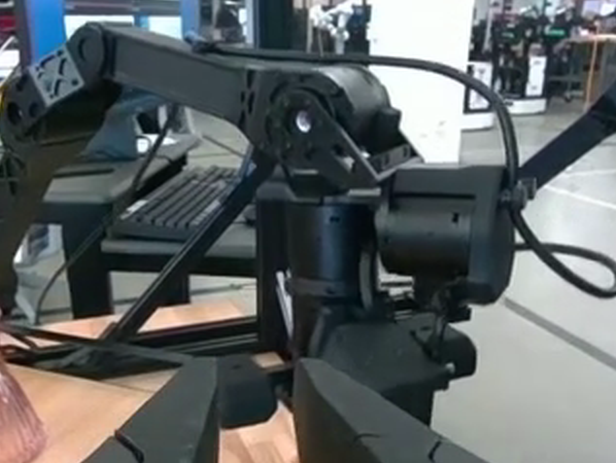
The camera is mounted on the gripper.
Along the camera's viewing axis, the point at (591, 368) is 265.0 cm out.
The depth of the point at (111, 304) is 104.5 cm.
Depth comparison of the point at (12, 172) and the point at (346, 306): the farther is the point at (12, 172).
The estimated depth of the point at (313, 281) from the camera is 39.1 cm.
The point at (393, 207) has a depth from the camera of 36.8 cm.
